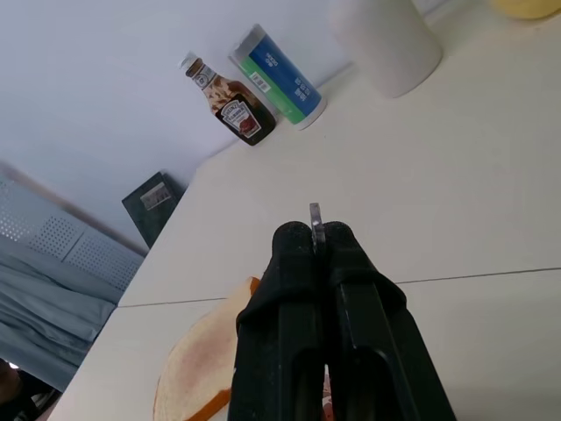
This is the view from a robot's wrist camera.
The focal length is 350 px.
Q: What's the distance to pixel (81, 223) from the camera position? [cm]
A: 146.4 centimeters from the camera.
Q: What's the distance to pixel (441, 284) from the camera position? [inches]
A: The depth is 8.1 inches.
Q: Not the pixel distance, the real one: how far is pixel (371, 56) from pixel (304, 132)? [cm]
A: About 17.6 centimeters apart.
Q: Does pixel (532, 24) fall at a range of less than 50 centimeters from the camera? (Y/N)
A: Y
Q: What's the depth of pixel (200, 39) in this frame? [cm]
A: Roughly 60.9 centimeters from the viewpoint.
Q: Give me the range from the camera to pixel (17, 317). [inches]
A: The depth is 47.2 inches.
